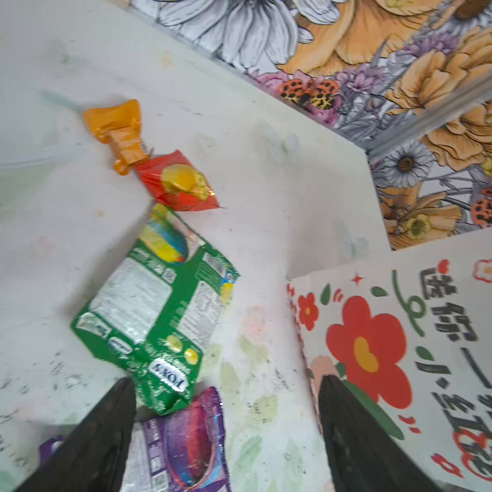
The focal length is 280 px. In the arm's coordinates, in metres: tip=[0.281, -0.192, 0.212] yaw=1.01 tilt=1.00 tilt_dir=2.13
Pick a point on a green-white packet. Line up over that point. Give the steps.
Green-white packet: at (147, 322)
Spot straight below the gripper: (104, 372)
Offset right in the picture ≈ 0.027 m
Offset up in the picture ≈ 0.042 m
Picture right, in the arm's axes = (cos(yaw), sin(yaw)) = (cos(1.01), sin(1.01)) = (0.532, 0.847)
Picture up, in the arm's axes = (-sin(yaw), cos(yaw)) = (-0.847, 0.532)
Move = offset right × picture right + offset up × picture up = 0.027 × (0.532, 0.847) + 0.042 × (-0.847, 0.532) = (-0.021, 0.045) m
New position = tip + move = (0.281, -0.192) + (-0.021, 0.045) = (0.260, -0.147) m
Length of the move = √((-0.021)² + 0.045²) = 0.050 m
Lined up before the move (within 0.02 m)? 0.050 ≥ 0.02, so no
